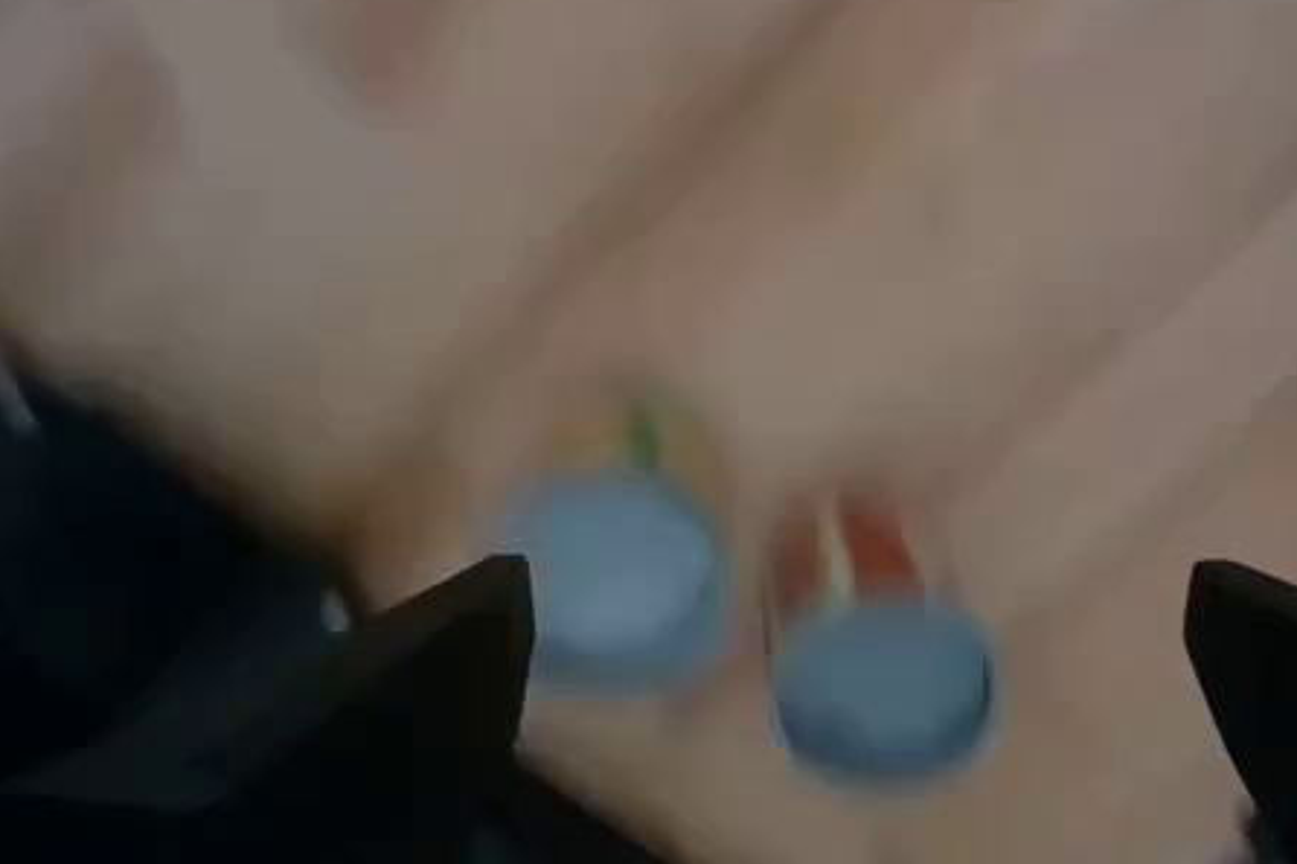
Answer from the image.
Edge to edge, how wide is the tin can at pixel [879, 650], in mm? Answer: 60 millimeters
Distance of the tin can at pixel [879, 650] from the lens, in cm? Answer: 26.1 centimeters
